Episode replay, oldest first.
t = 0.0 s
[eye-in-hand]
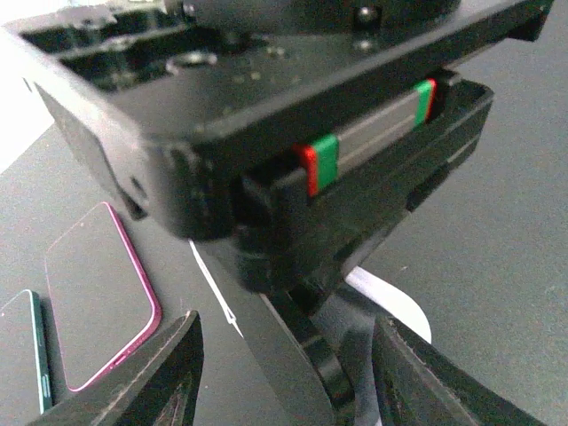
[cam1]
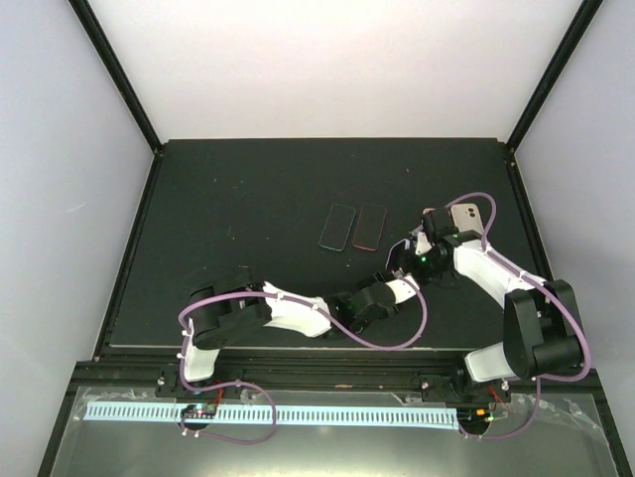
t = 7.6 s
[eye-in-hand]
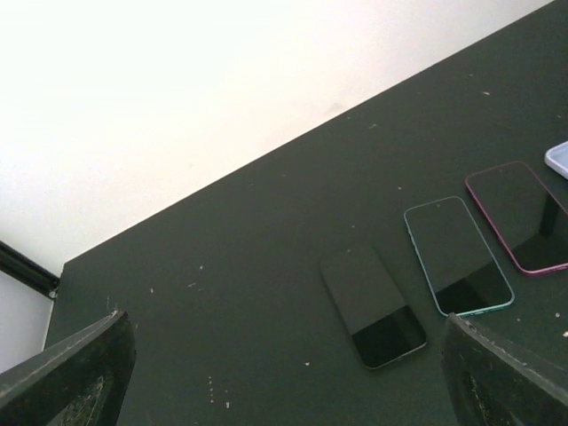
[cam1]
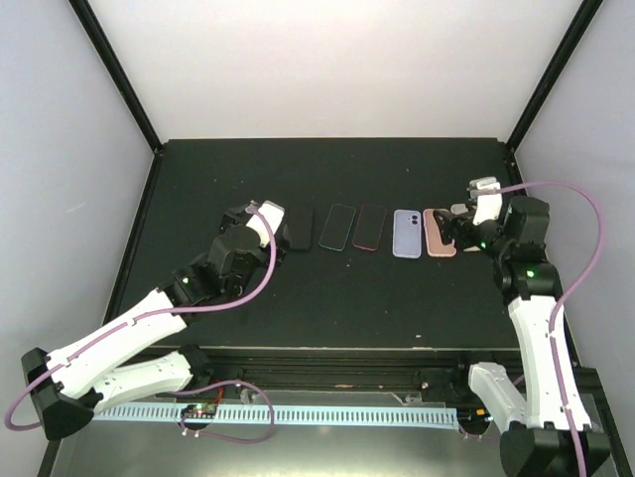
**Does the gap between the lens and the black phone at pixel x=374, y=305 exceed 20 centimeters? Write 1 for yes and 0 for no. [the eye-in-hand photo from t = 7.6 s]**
1

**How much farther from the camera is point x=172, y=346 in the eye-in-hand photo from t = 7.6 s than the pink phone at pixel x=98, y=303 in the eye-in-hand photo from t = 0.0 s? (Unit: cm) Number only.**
20.7

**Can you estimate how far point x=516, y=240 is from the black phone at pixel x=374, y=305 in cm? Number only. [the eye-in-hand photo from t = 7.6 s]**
16.5

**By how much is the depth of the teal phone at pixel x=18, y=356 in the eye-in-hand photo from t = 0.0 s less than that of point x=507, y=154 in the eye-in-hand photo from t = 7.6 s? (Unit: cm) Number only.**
20.9

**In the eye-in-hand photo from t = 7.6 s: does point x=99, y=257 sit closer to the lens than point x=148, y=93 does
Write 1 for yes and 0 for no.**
0

